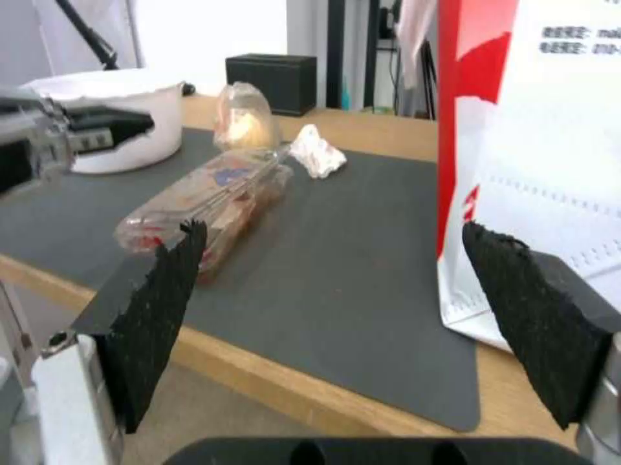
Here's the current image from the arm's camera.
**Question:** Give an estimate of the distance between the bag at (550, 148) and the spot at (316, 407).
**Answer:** Roughly 192 mm.

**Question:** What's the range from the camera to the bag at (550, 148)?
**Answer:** Roughly 187 mm.

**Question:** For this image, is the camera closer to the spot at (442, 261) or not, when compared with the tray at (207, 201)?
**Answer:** Yes.

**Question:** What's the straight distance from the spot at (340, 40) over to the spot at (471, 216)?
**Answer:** I'd say 811 mm.

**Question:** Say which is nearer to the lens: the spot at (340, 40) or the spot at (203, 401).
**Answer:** That's the spot at (340, 40).

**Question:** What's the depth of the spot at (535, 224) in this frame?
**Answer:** Roughly 201 mm from the viewpoint.

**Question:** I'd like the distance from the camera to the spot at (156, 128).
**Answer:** Close to 492 mm.

